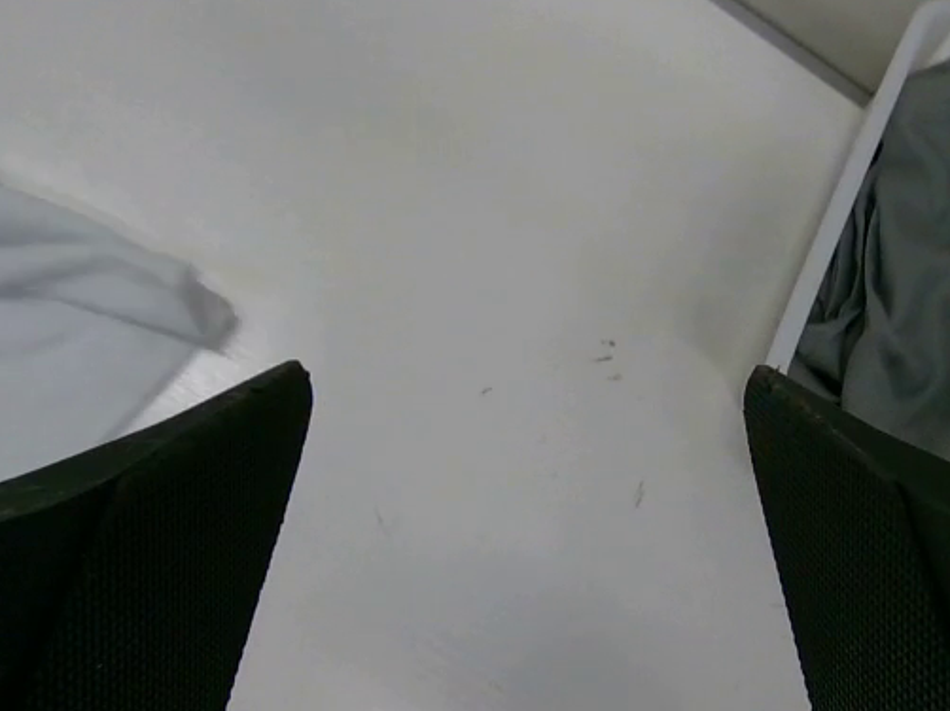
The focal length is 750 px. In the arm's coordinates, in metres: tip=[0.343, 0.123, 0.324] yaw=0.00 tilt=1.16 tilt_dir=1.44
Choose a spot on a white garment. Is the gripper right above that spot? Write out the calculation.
White garment: pixel (65, 326)
Spot straight below the gripper: (401, 454)
Error right in the image ~ -0.185 m
Error up in the image ~ 0.064 m
Image right, in the arm's axes = (cos(yaw), sin(yaw)) = (cos(0.00), sin(0.00)) = (1.000, 0.000)
Image up, in the arm's axes = (-sin(yaw), cos(yaw)) = (0.000, 1.000)
Move = error right * image right + error up * image up = -0.185 * (1.000, 0.000) + 0.064 * (0.000, 1.000) = (-0.185, 0.064) m
Goal = tip + move = (0.343, 0.123) + (-0.185, 0.064) = (0.158, 0.187) m
Distance to move = sqrt((-0.185)**2 + 0.064**2) = 0.196 m
Lined up (within 0.02 m)? 0.196 >= 0.02, so no
